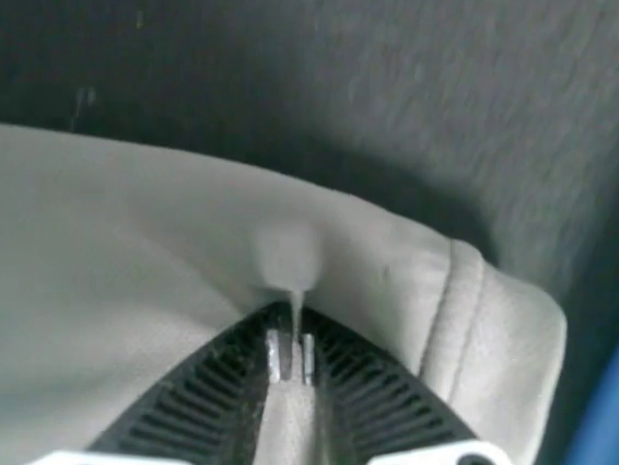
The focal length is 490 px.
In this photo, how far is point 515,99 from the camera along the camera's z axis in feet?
0.399

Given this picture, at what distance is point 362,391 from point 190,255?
2.11 inches

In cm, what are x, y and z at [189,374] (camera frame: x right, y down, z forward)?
(-2.4, 2.9, 10.0)

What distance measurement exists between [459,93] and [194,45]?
0.065 metres

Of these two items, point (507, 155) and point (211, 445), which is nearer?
point (211, 445)

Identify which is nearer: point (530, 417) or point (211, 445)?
point (211, 445)

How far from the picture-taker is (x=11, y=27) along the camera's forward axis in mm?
116

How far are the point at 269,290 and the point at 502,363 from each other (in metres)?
0.062

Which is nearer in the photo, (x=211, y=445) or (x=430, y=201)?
(x=211, y=445)

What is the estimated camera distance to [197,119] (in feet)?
0.397

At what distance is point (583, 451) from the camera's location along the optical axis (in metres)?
0.126

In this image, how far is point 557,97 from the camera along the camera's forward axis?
12.2 cm

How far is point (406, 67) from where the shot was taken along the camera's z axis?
12.0 centimetres

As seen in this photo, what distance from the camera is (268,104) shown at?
12.1cm

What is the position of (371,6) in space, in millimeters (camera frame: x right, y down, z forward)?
(15, -54, 118)

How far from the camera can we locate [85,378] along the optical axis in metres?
0.125

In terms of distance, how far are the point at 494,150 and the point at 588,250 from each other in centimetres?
3.7

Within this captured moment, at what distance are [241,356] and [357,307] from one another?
31 mm

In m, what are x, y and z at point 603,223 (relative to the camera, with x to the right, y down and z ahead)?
(0.076, -0.002, 0.126)

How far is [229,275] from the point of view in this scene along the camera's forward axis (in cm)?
12.3
